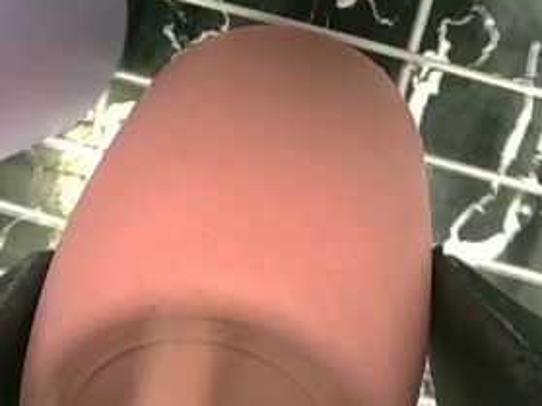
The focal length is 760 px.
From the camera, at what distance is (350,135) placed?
0.146 m

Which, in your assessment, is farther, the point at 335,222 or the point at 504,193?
the point at 504,193

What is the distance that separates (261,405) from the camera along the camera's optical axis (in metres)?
0.110

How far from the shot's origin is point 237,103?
14.4 centimetres

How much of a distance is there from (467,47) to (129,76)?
116 millimetres

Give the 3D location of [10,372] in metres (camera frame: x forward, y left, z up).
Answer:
(0.108, 0.037, -0.024)

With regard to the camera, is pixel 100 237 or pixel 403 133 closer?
pixel 100 237

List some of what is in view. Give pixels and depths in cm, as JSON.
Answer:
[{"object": "upturned pink cup", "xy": [232, 370], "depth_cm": 10.9}]

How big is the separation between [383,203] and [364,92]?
0.039m

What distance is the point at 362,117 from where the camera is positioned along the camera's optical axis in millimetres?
156

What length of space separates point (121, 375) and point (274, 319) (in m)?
0.024

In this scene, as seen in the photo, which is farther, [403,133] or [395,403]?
[403,133]

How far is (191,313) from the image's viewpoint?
4.18 inches

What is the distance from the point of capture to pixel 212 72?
0.518ft

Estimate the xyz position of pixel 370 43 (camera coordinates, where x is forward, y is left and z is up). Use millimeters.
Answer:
(252, -33, 53)

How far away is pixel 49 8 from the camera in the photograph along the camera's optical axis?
0.171 meters

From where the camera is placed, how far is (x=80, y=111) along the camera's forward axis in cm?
21.4

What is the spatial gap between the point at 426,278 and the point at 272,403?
40 mm
